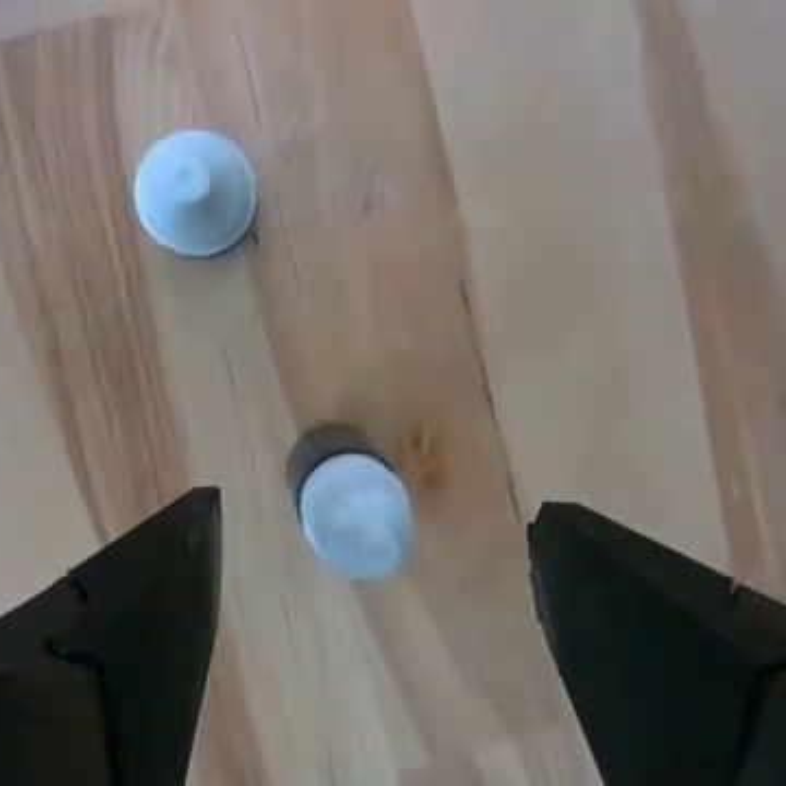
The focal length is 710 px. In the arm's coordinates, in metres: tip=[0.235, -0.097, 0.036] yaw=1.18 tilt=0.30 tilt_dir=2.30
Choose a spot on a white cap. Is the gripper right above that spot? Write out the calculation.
White cap: at (354, 518)
Going straight down, the gripper lands at: (385, 522)
Offset right in the image ≈ -0.005 m
Offset up in the image ≈ 0.002 m
Image right, in the arm's axes = (cos(yaw), sin(yaw)) = (cos(1.18), sin(1.18)) = (0.381, 0.925)
Image up, in the arm's axes = (-sin(yaw), cos(yaw)) = (-0.925, 0.381)
Move = offset right × image right + offset up × image up = -0.005 × (0.381, 0.925) + 0.002 × (-0.925, 0.381) = (-0.004, -0.004) m
New position = tip + move = (0.235, -0.097) + (-0.004, -0.004) = (0.231, -0.101) m
Length of the move = √((-0.004)² + (-0.004)²) = 0.006 m
Lined up (within 0.02 m)? 0.006 < 0.02, so yes
